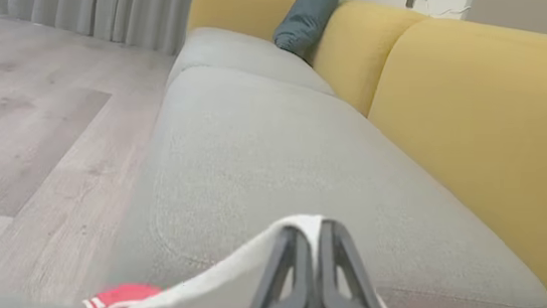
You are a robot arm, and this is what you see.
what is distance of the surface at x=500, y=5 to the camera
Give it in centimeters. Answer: Maybe 157 centimeters.
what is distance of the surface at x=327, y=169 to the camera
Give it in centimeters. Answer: Maybe 76 centimeters.
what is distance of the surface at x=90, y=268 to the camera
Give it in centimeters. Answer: Maybe 101 centimeters.
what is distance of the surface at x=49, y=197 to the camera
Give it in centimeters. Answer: Maybe 123 centimeters.
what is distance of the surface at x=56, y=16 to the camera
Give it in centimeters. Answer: Maybe 350 centimeters.
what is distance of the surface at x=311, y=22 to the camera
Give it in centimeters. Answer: Maybe 234 centimeters.
